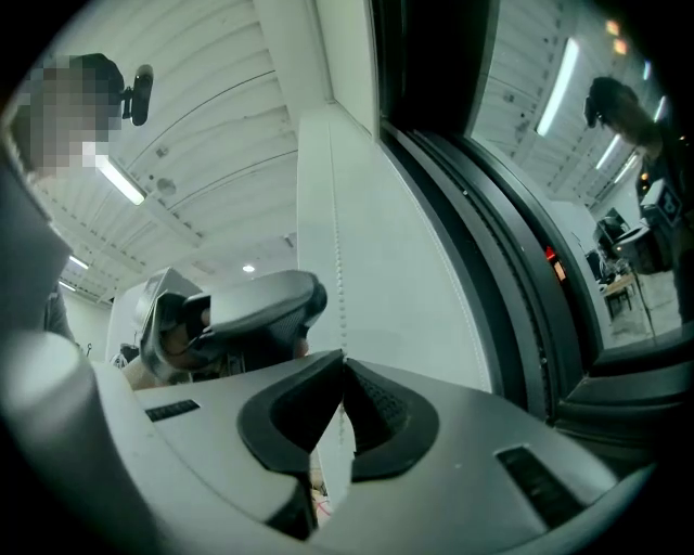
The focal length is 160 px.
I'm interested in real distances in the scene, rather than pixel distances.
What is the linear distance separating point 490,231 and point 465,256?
0.163ft

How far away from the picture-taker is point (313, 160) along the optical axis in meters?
0.382

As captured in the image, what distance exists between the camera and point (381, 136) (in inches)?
14.36

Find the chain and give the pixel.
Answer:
(338, 272)

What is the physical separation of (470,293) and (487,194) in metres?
0.158

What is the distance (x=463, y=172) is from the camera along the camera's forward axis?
21.6 cm

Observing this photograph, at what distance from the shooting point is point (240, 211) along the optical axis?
1.522 metres

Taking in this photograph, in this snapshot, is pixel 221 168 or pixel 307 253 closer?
pixel 307 253

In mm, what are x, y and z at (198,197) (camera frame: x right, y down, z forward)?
(-1446, -790, 1226)

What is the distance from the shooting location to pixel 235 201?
139.5cm

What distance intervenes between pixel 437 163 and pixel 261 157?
55.72 inches

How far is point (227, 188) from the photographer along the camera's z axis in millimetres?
1239

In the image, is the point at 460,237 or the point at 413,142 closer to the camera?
the point at 460,237

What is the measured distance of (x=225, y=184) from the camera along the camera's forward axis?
3.945 ft

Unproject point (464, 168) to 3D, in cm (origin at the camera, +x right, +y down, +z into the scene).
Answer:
(21.3, -19.1, 21.9)

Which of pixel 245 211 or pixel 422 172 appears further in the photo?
pixel 245 211

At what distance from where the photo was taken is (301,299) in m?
0.106

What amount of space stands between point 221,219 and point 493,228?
217.1 centimetres
